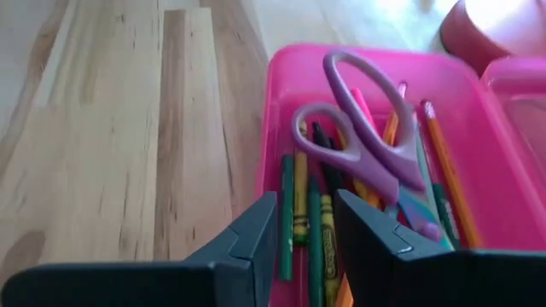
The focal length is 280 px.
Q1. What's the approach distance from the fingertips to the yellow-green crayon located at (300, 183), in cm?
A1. 5.6 centimeters

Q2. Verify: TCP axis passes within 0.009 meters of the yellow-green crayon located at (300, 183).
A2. no

